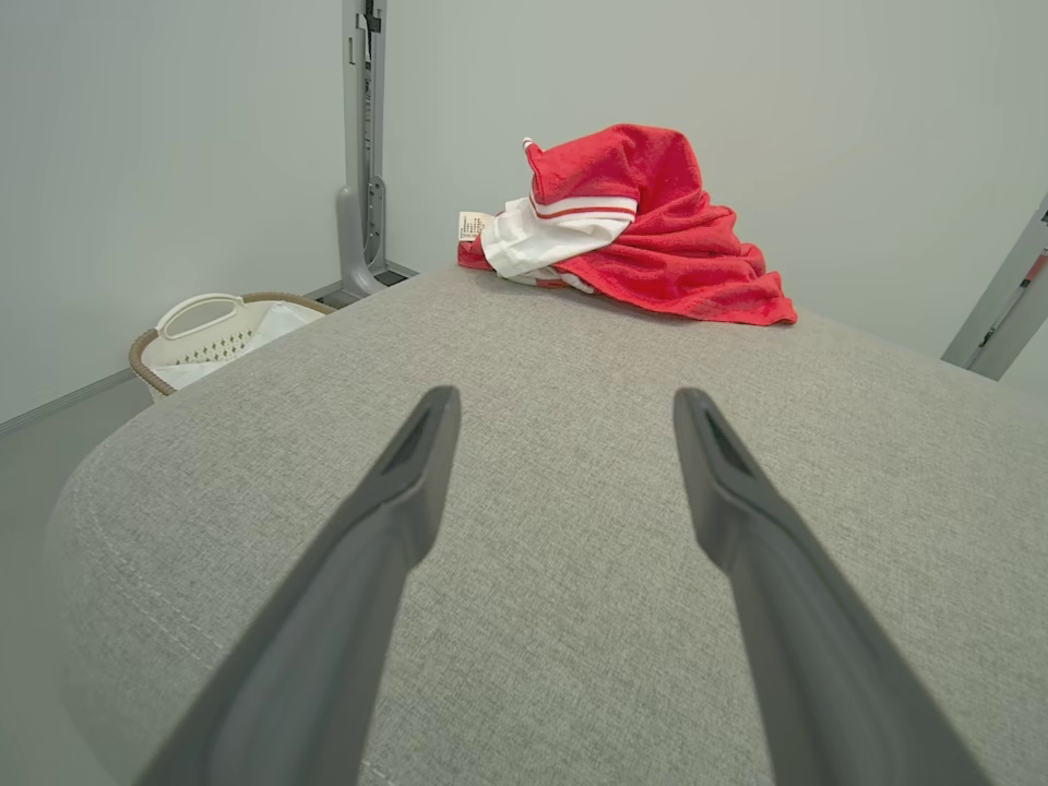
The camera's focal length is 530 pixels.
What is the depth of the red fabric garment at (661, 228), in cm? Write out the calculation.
Real span ≈ 14.0 cm
Edges: (653, 310), (671, 130)
Span in pixels = √((671 − 653)² + (310 − 130)²) = 181 px
Distance from the camera = focal length × real span / span in pixels = 530 × 14.0 / 181 = 41.0 cm
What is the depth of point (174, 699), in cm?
17.9
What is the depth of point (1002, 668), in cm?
20.9
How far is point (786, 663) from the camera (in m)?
0.06
